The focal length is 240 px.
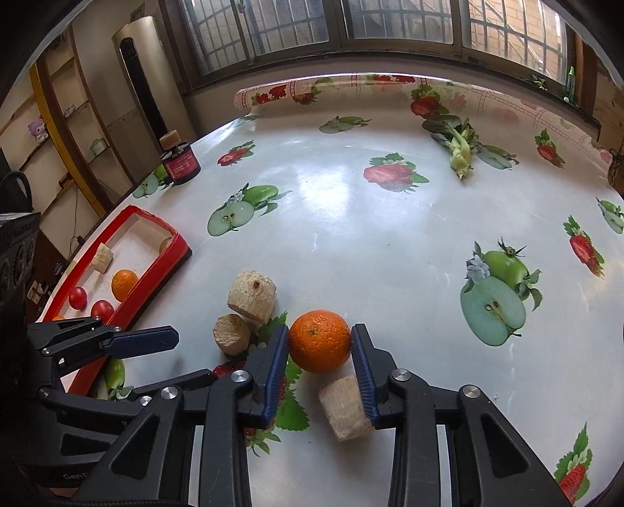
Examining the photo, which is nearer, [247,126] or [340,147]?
[340,147]

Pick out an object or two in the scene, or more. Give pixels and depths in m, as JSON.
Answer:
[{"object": "bench", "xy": [390, 218], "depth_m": 0.208}]

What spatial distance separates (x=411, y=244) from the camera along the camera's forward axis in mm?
187

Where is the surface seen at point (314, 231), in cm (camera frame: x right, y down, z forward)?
(-0.3, -3.3, 21.3)

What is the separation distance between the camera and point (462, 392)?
0.214ft

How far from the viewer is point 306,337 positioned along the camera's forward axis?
0.121 metres

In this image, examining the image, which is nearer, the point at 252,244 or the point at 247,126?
the point at 252,244

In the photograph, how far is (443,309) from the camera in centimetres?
14.9

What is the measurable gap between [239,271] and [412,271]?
0.466 ft

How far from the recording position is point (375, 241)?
0.638 ft

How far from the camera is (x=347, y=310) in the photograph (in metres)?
0.162

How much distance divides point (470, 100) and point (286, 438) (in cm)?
54.5

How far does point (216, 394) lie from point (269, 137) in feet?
1.404

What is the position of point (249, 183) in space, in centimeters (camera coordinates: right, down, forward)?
(-9.0, -11.0, 28.9)

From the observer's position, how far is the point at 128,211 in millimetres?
288

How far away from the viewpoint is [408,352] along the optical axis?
0.450ft

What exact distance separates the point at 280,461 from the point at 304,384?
0.174 ft

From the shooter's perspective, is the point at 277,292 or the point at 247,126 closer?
the point at 277,292
